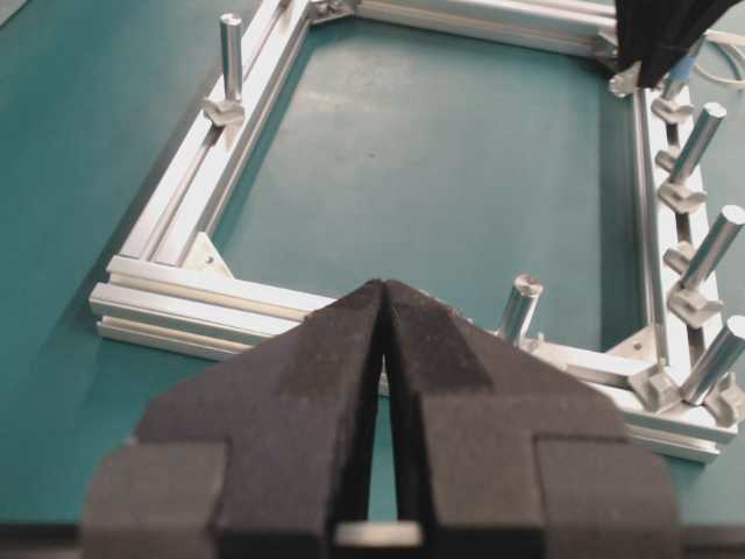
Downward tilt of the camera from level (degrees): 49
